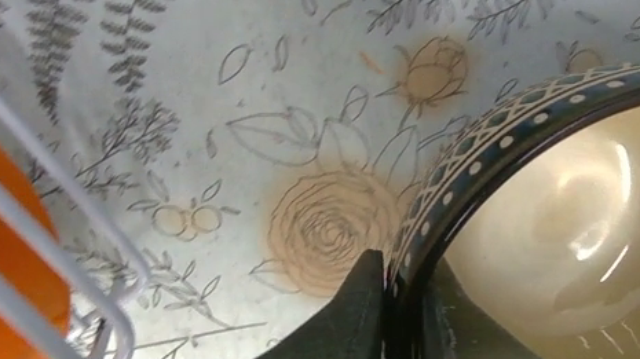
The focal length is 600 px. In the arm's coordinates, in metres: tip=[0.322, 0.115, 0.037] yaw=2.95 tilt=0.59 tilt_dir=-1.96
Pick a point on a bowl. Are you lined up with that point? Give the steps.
Bowl: pixel (637, 218)
Going straight down, the gripper lands at: (390, 218)
Gap right in the image ≈ 0.067 m
Gap up in the image ≈ 0.005 m
Image right, in the arm's axes = (cos(yaw), sin(yaw)) = (cos(2.95), sin(2.95)) = (-0.982, 0.190)
Image up, in the arm's axes = (-sin(yaw), cos(yaw)) = (-0.190, -0.982)
Move = gap right * image right + gap up * image up = 0.067 * (-0.982, 0.190) + 0.005 * (-0.190, -0.982) = (-0.067, 0.008) m
Target = tip + move = (0.322, 0.115) + (-0.067, 0.008) = (0.255, 0.123) m
Length of the move = sqrt((-0.067)^2 + 0.008^2) = 0.067 m
Lined up (within 0.02 m)? 0.067 >= 0.02, so no
